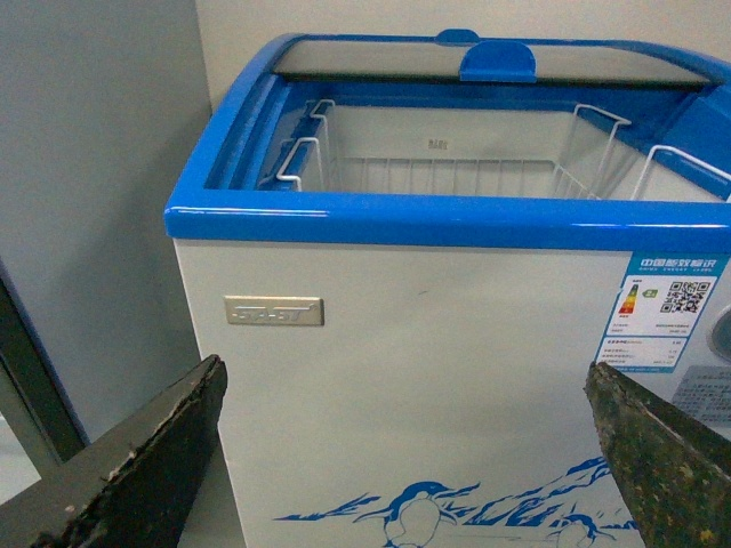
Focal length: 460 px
I need to know if the point at (x=354, y=103) is closer than 40 cm to the camera.
Answer: Nope.
How far into the scene is the point at (x=342, y=483), counting from the camera in cm?
Answer: I'd say 41.2 cm.
How much distance lies between the point at (x=239, y=136) and the point at (x=350, y=491), point to point in cm?
Answer: Around 32.8 cm, point to point.
